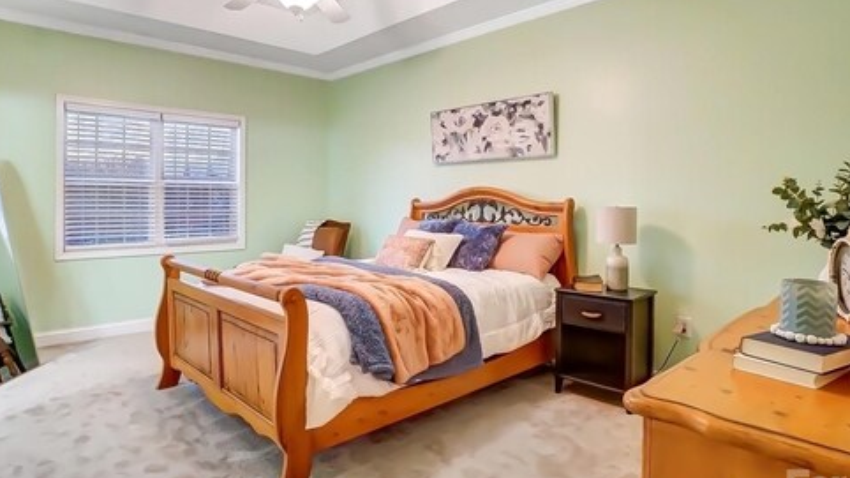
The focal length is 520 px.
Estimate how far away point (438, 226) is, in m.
4.152
